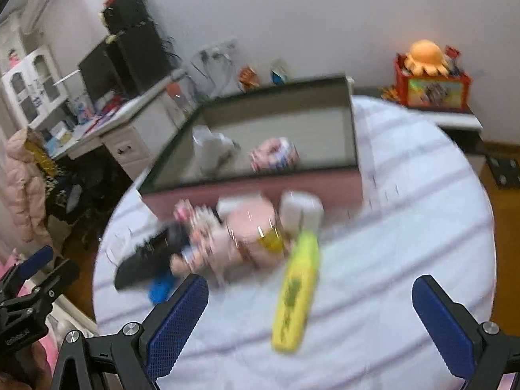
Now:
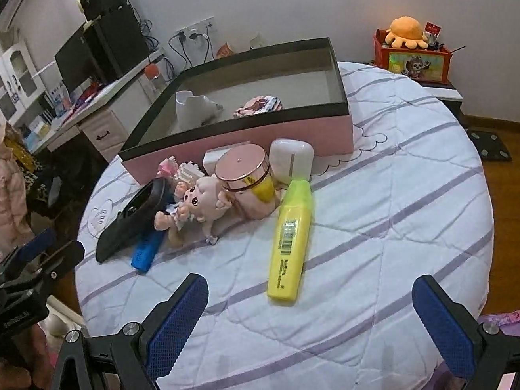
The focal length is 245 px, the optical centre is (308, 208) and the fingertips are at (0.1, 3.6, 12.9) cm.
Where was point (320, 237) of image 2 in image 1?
[324, 291]
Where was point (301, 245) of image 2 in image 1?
[305, 300]
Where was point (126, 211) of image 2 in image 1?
[144, 250]
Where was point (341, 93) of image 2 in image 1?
[353, 145]
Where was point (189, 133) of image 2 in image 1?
[202, 181]
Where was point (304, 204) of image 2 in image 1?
[310, 261]
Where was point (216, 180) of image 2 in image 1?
[229, 230]
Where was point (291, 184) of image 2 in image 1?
[300, 238]
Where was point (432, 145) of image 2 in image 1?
[441, 198]
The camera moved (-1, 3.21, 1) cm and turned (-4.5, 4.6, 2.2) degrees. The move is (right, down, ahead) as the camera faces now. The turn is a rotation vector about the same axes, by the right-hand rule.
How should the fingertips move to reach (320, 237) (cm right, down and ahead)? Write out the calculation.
Same point in image 1: (324, 291)
Lens distortion: too large to triangulate
Estimated depth ≈ 19.2 cm
Right of the camera = (x − centre x) × depth / focal length = (320 − 308) × 19.2 / 245 = 0.9 cm
Down from the camera = (y − centre y) × depth / focal length = (237 − 208) × 19.2 / 245 = 2.3 cm
From the fingertips = (right, down, depth) − fingertips = (0.9, 2.3, 19.2) − (0.1, 3.6, 12.9) = (0.8, -1.3, 6.3) cm
Between the fingers? no
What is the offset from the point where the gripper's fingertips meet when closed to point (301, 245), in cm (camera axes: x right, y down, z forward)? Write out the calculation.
Same point in image 1: (305, 300)
Lens distortion: too large to triangulate
Estimated depth ≈ 18.1 cm
Right of the camera = (x − centre x) × depth / focal length = (301 − 308) × 18.1 / 245 = -0.5 cm
Down from the camera = (y − centre y) × depth / focal length = (245 − 208) × 18.1 / 245 = 2.7 cm
From the fingertips = (right, down, depth) − fingertips = (-0.5, 2.7, 18.1) − (0.1, 3.6, 12.9) = (-0.6, -0.9, 5.2) cm
Between the fingers? no
